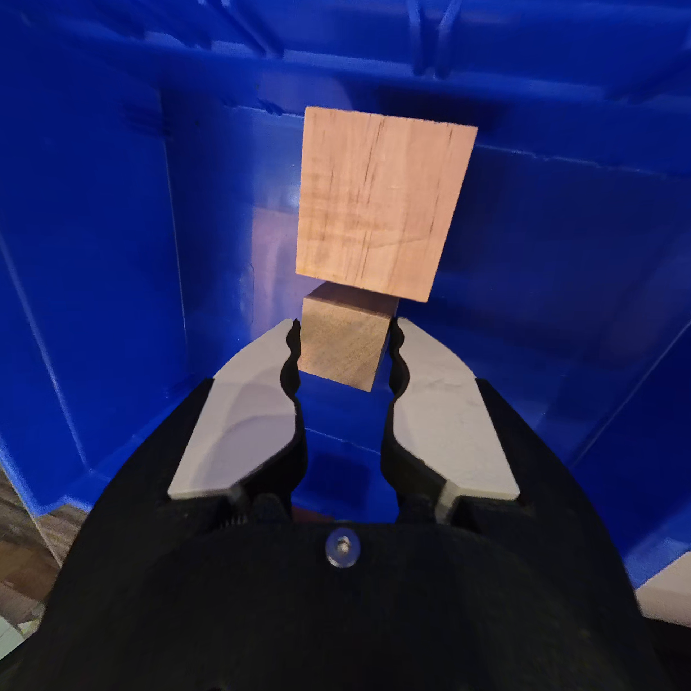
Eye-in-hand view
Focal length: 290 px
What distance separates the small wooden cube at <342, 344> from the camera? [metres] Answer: Approx. 0.129 m.
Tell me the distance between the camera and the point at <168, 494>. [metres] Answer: Approx. 0.060 m.
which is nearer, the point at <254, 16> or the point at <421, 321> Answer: The point at <254, 16>.
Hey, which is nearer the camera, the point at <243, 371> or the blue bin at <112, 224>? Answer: The point at <243, 371>.
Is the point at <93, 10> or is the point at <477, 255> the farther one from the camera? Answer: The point at <477, 255>.
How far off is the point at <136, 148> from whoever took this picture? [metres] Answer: Approx. 0.139 m.
